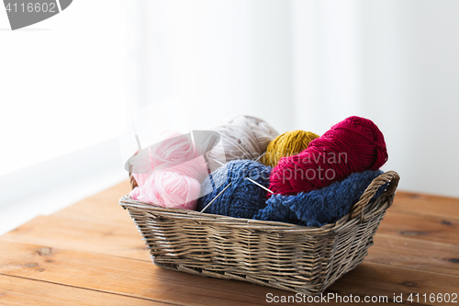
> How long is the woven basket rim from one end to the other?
about 14.0 inches
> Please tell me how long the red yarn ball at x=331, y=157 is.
about 6.6 inches
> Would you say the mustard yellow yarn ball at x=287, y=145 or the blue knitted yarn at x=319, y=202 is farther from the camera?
the mustard yellow yarn ball
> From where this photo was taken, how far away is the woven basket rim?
about 35.2 inches
